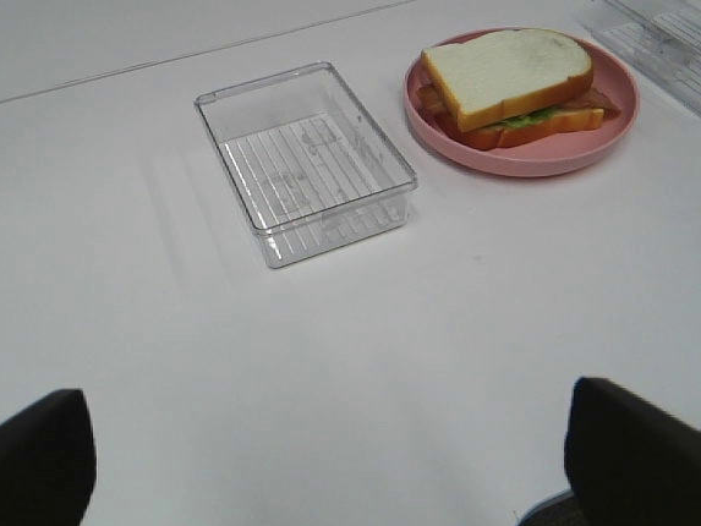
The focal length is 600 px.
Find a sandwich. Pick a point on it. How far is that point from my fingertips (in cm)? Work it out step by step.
Where the fingertips would meet: pixel (326, 425), depth ≈ 12.1 cm
Sandwich: pixel (507, 88), depth ≈ 52.3 cm
Ahead = object depth − fingertip depth = 52.3 − 12.1 = 40.2 cm
Right of the fingertips ≈ 15.5 cm
Down from the fingertips ≈ -18.5 cm
Distance = √(ahead² + right² + down²) = √(40.2² + 15.5² + (-18.5)²) = 46.9 cm
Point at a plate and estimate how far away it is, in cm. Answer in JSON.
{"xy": [558, 153], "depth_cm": 53.6}
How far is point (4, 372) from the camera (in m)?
0.423
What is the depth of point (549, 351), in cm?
41.1
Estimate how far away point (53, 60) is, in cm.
69.5
